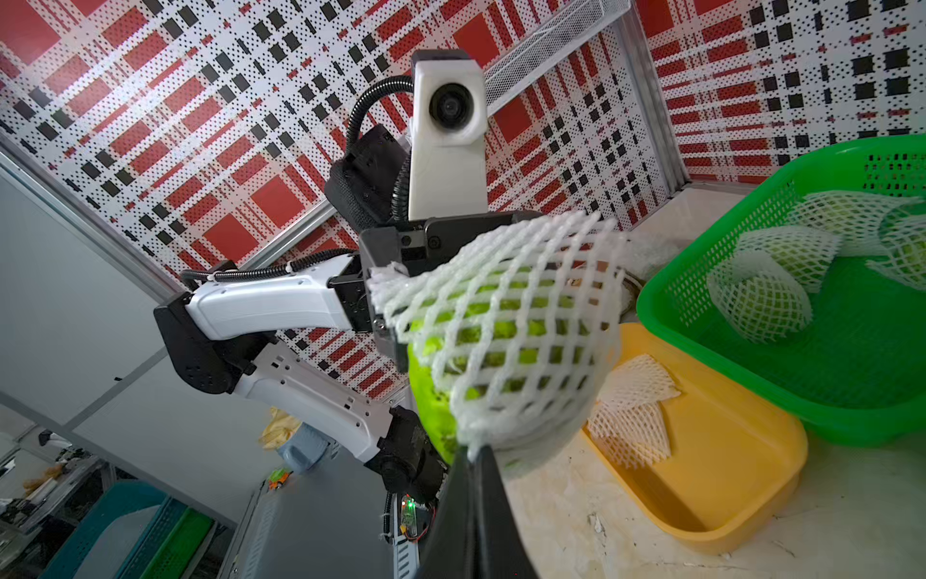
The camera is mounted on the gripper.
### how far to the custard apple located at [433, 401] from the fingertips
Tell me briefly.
2.1 cm in a straight line.

